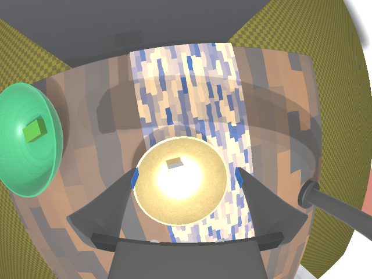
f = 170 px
> Depth estimate for the bowl near column 183, row 194, please.
306 millimetres
> Looking at this photo, is the block near column 35, row 131 or the surface at column 260, row 76 farther from where the picture was taken?
the surface at column 260, row 76
> How far from the camera would you say the surface at column 164, row 20 is?
531 millimetres
> Measure how far the surface at column 170, row 136 and the bowl near column 183, row 194 are from each other.
113 millimetres
> Tell me the distance between the block near column 35, row 131 and the surface at column 345, row 120.
2999 millimetres
> Find the distance between the surface at column 315, row 113 and the camera.
366 millimetres
